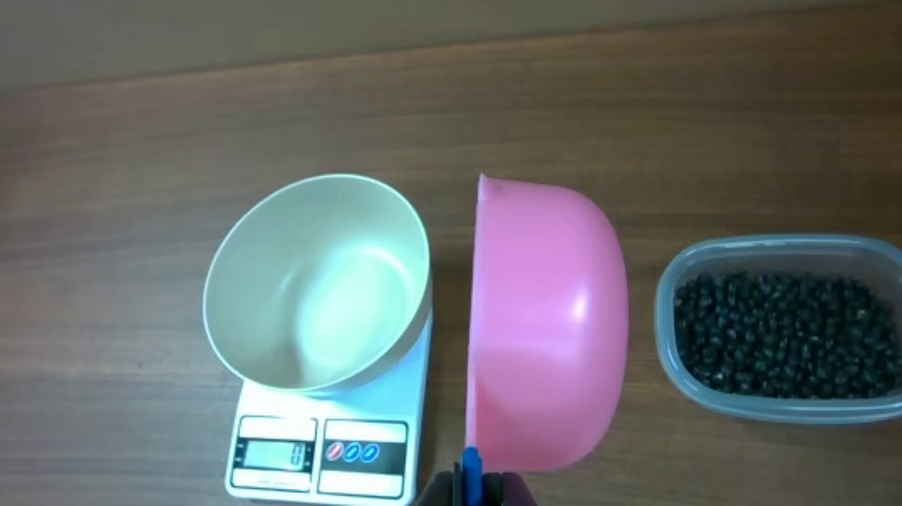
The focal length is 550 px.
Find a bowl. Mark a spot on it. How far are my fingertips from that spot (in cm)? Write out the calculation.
Where the fingertips would meet: pixel (477, 499), depth ~ 9.5 cm
Bowl: pixel (862, 258), depth ~ 35.0 cm
Ahead = object depth - fingertip depth = 35.0 - 9.5 = 25.5 cm
Right of the fingertips ~ 24.9 cm
Down from the fingertips ~ -6.2 cm
Total distance = sqrt(ahead**2 + right**2 + down**2) = sqrt(25.5**2 + 24.9**2 + (-6.2)**2) = 36.2 cm
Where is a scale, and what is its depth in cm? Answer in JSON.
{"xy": [322, 451], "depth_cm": 41.1}
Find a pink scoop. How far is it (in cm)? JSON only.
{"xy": [549, 315], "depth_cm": 9.4}
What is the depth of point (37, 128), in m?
0.665
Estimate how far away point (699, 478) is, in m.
0.375
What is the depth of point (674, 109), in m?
0.502
